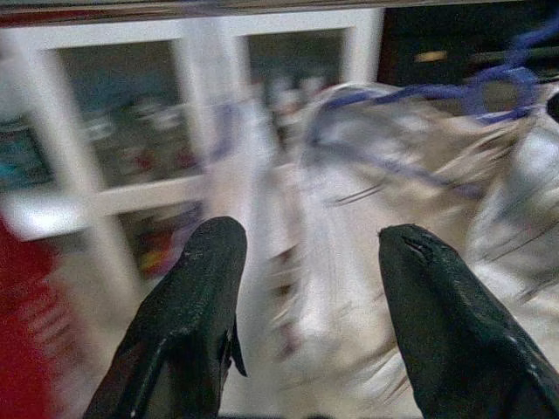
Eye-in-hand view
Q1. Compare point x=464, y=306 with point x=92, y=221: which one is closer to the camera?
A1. point x=464, y=306

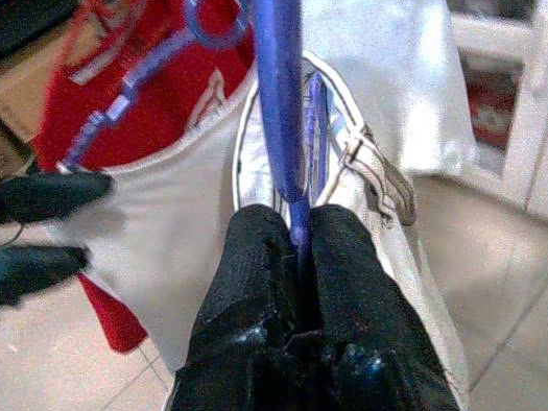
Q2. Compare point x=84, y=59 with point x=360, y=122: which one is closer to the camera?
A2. point x=360, y=122

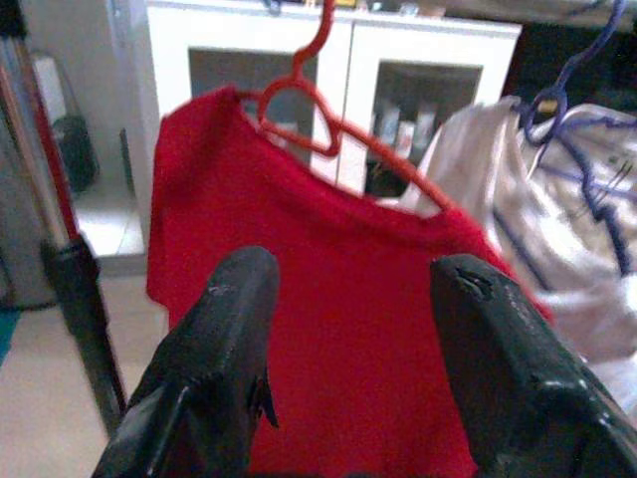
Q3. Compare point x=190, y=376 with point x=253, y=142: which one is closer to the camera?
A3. point x=190, y=376

